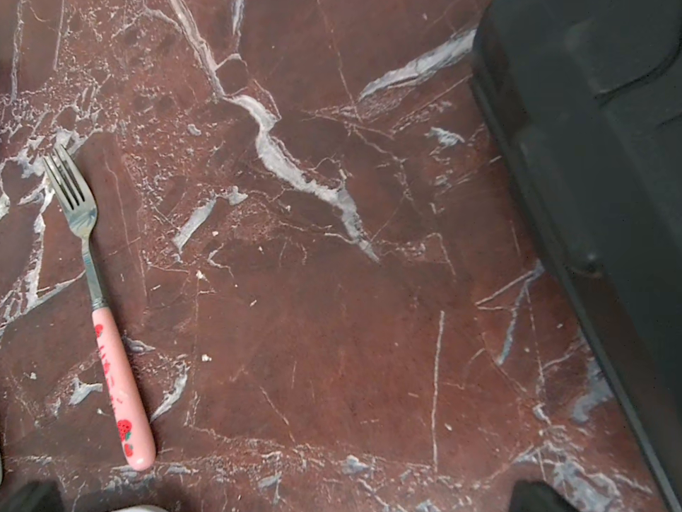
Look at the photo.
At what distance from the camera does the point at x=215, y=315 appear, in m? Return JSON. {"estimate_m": 0.241}
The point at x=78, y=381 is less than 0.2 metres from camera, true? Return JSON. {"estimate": false}
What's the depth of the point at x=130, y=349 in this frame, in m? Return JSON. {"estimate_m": 0.253}
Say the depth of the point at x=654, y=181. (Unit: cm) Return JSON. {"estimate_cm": 12.4}
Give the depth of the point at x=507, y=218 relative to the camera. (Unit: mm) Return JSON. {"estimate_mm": 206}
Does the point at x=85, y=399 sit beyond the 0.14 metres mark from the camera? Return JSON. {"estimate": true}
